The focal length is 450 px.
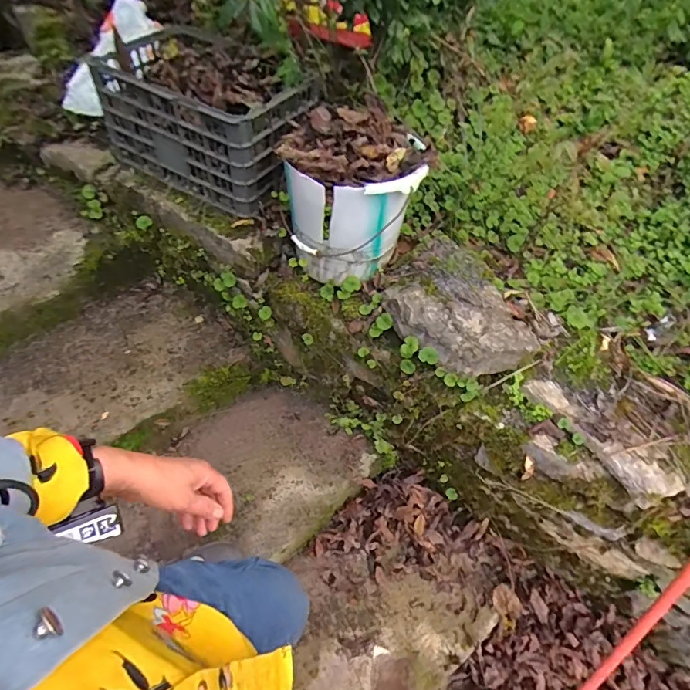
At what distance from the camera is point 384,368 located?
42.60 inches

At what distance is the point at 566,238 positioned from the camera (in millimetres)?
1341

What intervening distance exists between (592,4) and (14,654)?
9.443 feet

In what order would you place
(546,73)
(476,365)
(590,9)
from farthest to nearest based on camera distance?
(590,9)
(546,73)
(476,365)

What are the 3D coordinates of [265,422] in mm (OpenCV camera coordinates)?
(-239, 234, 1362)

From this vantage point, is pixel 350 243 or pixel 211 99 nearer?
pixel 350 243

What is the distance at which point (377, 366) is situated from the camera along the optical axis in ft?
3.583

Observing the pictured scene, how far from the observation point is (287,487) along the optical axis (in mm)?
1242

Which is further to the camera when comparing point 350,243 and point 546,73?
point 546,73

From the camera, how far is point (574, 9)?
205.8 cm

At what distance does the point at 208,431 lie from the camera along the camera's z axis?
4.364ft

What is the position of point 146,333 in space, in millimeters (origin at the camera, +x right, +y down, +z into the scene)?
(-596, -34, 1351)

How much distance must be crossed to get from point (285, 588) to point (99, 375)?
864mm

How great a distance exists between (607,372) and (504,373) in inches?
8.41

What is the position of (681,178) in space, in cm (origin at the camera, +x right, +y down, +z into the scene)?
(112.5, -55.5, 150.6)

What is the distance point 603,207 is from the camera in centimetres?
146.2

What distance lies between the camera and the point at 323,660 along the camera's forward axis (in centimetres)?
112.2

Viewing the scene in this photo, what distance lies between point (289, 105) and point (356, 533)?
3.694ft

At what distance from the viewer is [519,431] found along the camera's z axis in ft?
3.138

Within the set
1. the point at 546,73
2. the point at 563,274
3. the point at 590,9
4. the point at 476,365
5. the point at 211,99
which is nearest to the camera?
the point at 476,365

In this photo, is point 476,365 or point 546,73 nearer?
point 476,365

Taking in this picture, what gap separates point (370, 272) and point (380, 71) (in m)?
0.635

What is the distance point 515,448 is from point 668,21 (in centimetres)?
193.7
